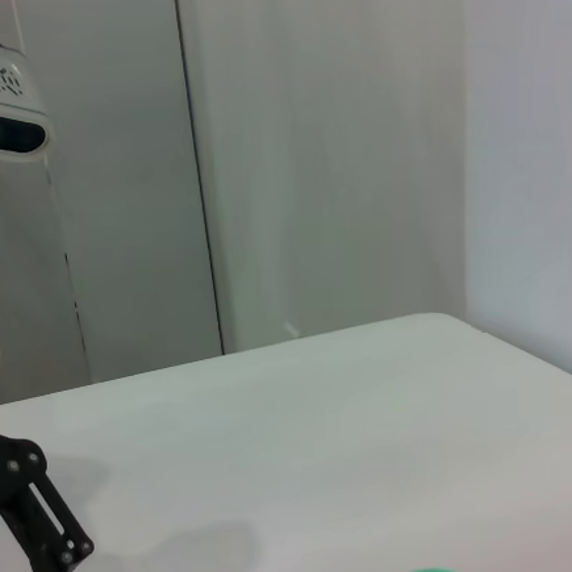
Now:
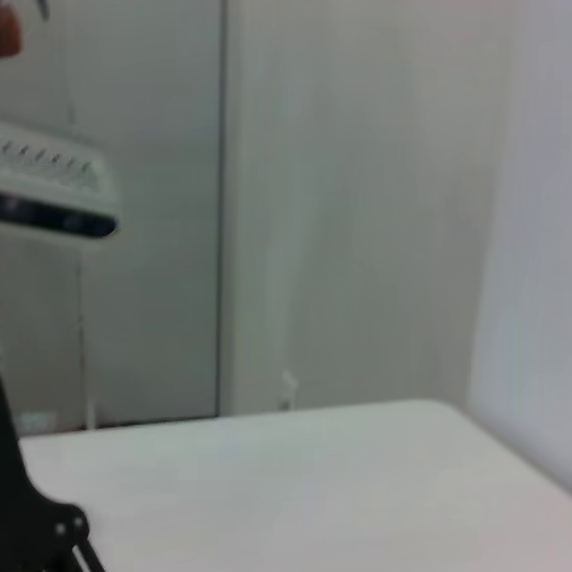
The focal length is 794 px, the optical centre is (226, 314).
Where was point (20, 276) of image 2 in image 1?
[6, 263]
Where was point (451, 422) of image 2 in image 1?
[452, 329]
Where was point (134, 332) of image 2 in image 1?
[130, 304]
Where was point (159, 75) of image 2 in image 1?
[117, 37]
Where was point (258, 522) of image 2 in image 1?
[260, 449]
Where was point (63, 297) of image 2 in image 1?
[53, 278]
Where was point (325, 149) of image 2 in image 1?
[294, 83]
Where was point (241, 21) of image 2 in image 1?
out of view
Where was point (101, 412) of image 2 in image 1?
hidden
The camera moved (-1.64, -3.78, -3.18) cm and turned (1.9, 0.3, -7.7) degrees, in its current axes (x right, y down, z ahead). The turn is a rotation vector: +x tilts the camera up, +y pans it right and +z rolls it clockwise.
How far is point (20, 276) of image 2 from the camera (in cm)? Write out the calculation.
Same point in image 1: (6, 263)
Lens distortion: small
Corrected for the turn = (6, 263) rotated by (-1.9, -0.3, 7.7) degrees = (9, 260)
Shift in y = 260 - 276 = -16 px
Pixels from centre = 260 - 314 = -54 px
Depth = (focal length · move down - pixels from centre · move ahead) / shift = (794 · (-3.78) - (-54) · (-3.18)) / (-16) = (-3001.32 - 171.72) / (-16) = -3173.04 / (-16) = 198.3 cm
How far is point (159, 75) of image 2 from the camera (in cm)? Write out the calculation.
Same point in image 1: (117, 37)
Lens distortion: small
Corrected for the turn = (117, 37) rotated by (-1.9, -0.3, 7.7) degrees = (150, 54)
Shift in y = 54 - 75 = -21 px
Pixels from centre = 54 - 314 = -260 px
Depth = (focal length · move down - pixels from centre · move ahead) / shift = (794 · (-3.78) - (-260) · (-3.18)) / (-21) = (-3001.32 - 826.8) / (-21) = -3828.12 / (-21) = 182.3 cm
